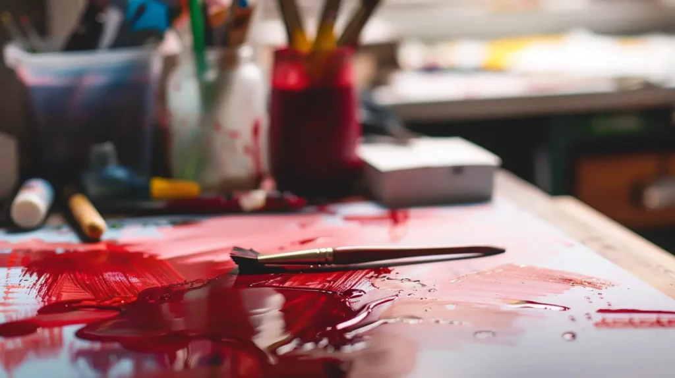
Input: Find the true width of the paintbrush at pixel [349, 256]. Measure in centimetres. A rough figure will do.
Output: Around 1 cm across.
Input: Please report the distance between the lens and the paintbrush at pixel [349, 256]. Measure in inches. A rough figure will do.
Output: Maybe 29 in.
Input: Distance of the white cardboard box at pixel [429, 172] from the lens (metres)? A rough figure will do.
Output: About 0.88 m from the camera.
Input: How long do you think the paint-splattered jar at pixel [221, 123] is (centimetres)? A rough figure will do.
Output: Roughly 12 cm.
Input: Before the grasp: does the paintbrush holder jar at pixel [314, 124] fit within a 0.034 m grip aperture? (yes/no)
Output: no
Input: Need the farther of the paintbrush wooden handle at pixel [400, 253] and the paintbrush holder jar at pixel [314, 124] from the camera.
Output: The paintbrush holder jar is more distant.
